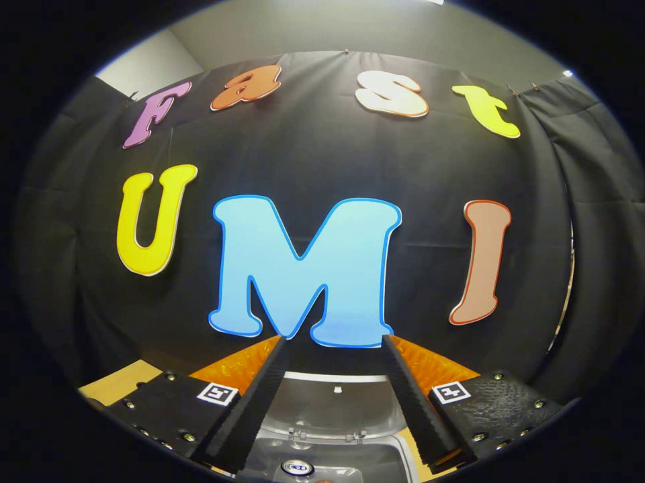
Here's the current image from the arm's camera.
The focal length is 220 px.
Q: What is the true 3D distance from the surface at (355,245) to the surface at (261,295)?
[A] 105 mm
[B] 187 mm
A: B
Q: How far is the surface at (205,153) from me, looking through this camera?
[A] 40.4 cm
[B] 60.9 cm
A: A
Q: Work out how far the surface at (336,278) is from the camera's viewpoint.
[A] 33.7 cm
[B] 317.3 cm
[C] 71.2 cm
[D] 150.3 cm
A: A
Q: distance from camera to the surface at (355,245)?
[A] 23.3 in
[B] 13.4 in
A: B
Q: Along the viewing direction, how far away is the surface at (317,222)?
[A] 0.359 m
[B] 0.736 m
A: A
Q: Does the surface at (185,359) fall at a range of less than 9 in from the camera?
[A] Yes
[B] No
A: B
